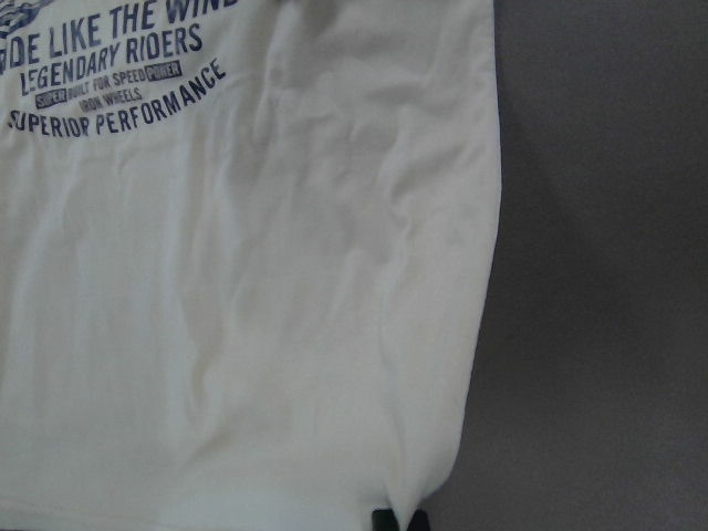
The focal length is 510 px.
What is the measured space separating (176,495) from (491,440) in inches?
6.60

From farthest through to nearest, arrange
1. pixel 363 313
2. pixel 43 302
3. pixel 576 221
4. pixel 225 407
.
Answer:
pixel 43 302 → pixel 225 407 → pixel 363 313 → pixel 576 221

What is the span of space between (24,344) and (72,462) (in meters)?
0.072

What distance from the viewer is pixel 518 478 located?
8.98 inches

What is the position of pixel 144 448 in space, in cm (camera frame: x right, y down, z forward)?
(-11.3, 9.9, 27.4)

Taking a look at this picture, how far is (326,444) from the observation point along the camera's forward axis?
0.246 metres

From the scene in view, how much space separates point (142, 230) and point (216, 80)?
0.084 metres

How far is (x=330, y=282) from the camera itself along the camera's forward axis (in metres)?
0.238

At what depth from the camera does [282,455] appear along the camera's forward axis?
25.3cm

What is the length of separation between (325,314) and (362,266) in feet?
0.096

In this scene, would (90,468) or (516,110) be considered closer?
(516,110)

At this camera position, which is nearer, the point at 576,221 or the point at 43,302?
the point at 576,221

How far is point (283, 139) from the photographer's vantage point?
0.237 metres

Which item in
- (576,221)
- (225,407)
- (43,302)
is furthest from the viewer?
(43,302)

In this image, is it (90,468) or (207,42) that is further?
(90,468)

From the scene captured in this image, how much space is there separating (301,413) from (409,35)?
17.9 centimetres

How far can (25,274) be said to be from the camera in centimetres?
28.4

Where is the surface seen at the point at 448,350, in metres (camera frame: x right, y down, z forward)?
(0.040, 0.037, 0.217)

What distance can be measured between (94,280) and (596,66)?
0.854 feet

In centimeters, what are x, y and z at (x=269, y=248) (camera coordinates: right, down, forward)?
(-4.1, -0.7, 24.4)

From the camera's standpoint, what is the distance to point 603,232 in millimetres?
209

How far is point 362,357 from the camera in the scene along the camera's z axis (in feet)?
0.780

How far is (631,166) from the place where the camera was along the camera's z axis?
0.204 m
